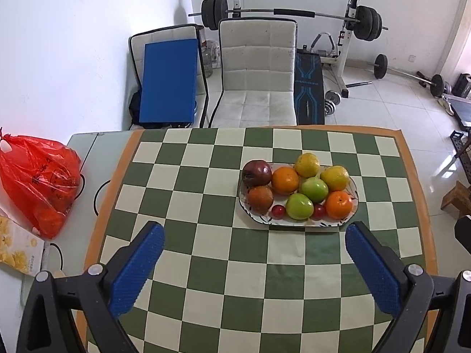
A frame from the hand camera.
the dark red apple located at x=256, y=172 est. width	6.5 centimetres
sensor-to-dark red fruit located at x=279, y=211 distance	45.7 centimetres
